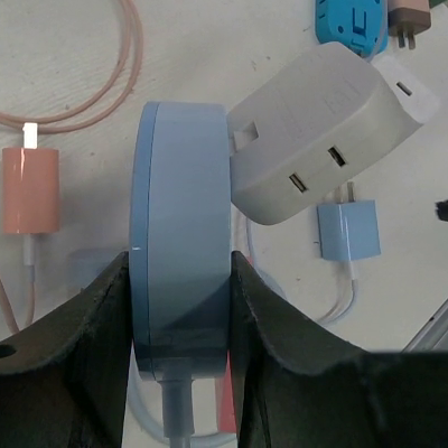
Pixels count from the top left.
**Question:** Does a band rising from the image's bottom edge touch the white adapter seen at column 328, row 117 before it touches the plug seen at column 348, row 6?
**Answer:** Yes

**Question:** If the white adapter were slid straight up to the top edge of the photo, would it still be in the right half?
**Answer:** Yes

**Question:** Suppose one were moved onto the camera's line of sight to the other, both keeping their distances. Which of the plug or the white adapter would be blocked?
**Answer:** The plug

**Question:** If a fog effect that thickens with distance were added to this image, which of the plug or the white adapter would stay more clearly visible?
**Answer:** The white adapter

